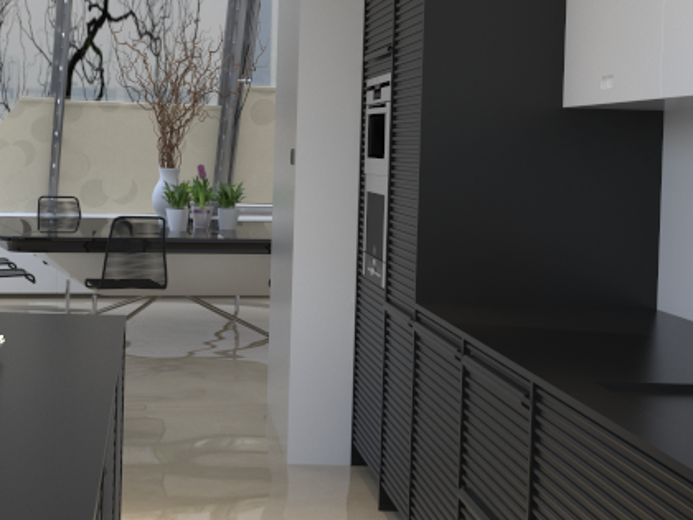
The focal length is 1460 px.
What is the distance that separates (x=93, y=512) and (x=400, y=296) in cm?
337

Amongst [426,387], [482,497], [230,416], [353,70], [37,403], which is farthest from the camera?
[230,416]

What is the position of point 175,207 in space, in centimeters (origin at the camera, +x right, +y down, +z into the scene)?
(-121, -37, 1031)

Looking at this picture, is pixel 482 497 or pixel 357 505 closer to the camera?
pixel 482 497

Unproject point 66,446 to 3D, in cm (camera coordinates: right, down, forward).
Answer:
(-46, 31, 240)

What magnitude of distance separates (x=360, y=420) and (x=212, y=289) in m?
4.17

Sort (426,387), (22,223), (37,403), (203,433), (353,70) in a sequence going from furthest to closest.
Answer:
(22,223) > (203,433) > (353,70) > (426,387) > (37,403)

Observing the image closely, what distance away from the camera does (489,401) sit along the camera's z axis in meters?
3.92

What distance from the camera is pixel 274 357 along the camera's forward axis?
24.0ft

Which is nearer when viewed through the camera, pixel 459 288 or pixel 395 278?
pixel 459 288

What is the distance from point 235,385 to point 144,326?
8.87ft

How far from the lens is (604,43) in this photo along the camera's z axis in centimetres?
451

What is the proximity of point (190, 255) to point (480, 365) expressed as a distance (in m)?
6.03

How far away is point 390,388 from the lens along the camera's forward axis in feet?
17.9

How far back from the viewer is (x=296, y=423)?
636cm

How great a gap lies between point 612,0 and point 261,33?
8888 millimetres

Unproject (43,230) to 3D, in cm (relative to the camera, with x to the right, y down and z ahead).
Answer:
(-206, -20, 981)

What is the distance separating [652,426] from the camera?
2.83 m

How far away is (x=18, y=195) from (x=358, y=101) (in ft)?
23.6

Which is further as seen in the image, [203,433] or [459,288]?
[203,433]

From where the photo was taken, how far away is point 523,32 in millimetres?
4915

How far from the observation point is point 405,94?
5229mm

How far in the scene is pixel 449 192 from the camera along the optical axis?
492cm
